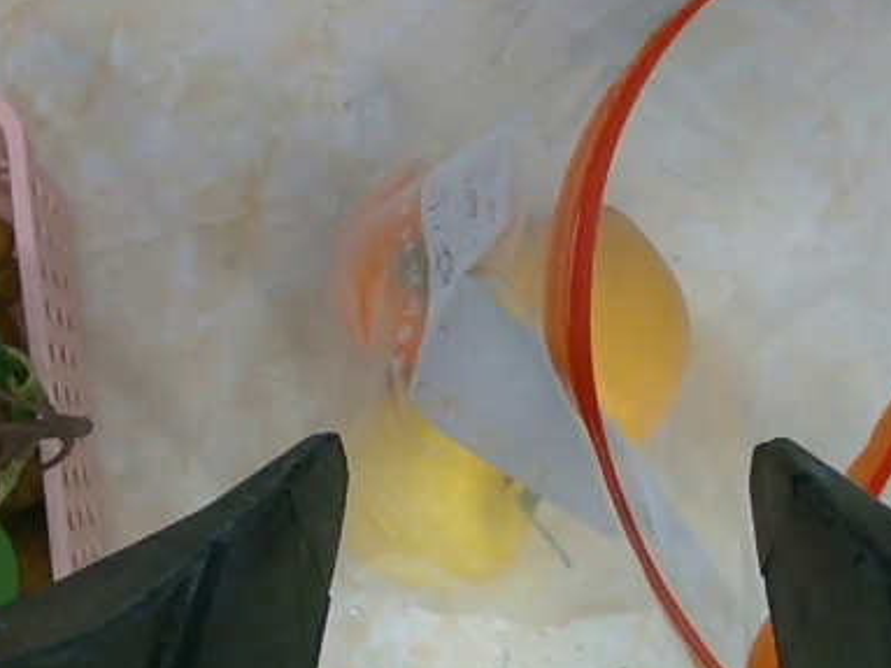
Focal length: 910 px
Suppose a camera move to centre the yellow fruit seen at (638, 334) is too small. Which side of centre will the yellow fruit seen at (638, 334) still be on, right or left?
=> right
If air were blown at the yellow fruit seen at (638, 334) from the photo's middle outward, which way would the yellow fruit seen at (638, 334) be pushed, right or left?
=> right
